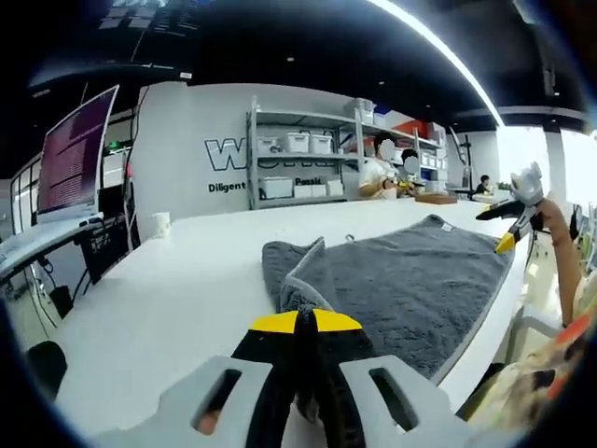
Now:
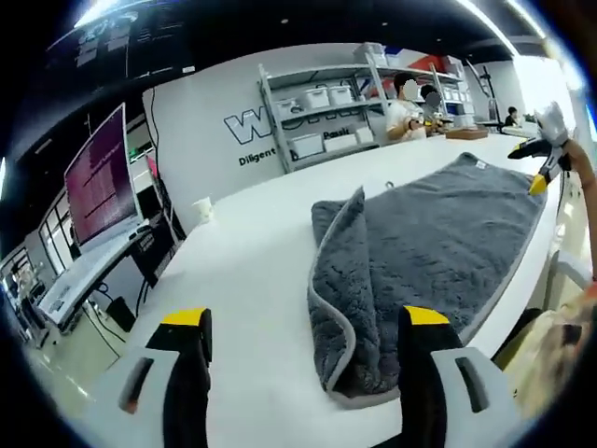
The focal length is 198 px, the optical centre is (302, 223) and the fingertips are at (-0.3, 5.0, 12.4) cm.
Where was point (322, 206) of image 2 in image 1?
[274, 246]
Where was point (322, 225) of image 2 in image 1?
[272, 265]
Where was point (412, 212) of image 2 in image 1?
[370, 266]
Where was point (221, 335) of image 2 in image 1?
[151, 352]
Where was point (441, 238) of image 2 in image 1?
[398, 295]
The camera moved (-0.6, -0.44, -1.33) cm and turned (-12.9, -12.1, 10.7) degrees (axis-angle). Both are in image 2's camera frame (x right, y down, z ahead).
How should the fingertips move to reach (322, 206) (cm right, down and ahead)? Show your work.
Same point in image 1: (274, 246)
Lens distortion: small
Corrected for the turn = (274, 246) rotated by (12.9, 12.1, -10.7) degrees = (317, 202)
Parallax in x = 317 − 322 = -5 px, too small to triangulate
Depth by eye ≈ 35.4 cm
Right of the camera = (x − centre x) × depth / focal length = (322 − 302) × 35.4 / 198 = 3.6 cm
Down from the camera = (y − centre y) × depth / focal length = (206 − 223) × 35.4 / 198 = -3.0 cm
Offset = (right, down, depth) − fingertips = (3.6, -3.0, 35.4) − (-0.3, 5.0, 12.4) = (3.9, -8.0, 23.0) cm
If I closed now, would that point be between the fingertips? no
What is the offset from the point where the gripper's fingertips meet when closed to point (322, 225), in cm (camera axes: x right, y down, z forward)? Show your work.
Same point in image 1: (272, 265)
Lens distortion: small
Corrected for the turn = (272, 265) rotated by (12.9, 12.1, -10.7) degrees = (318, 221)
Parallax in x = 318 − 322 = -4 px, too small to triangulate
Depth by eye ≈ 32.4 cm
Right of the camera = (x − centre x) × depth / focal length = (322 − 302) × 32.4 / 198 = 3.3 cm
Down from the camera = (y − centre y) × depth / focal length = (225 − 223) × 32.4 / 198 = 0.3 cm
Offset = (right, down, depth) − fingertips = (3.3, 0.3, 32.4) − (-0.3, 5.0, 12.4) = (3.6, -4.7, 20.0) cm
If I closed now, would that point be between the fingertips? no
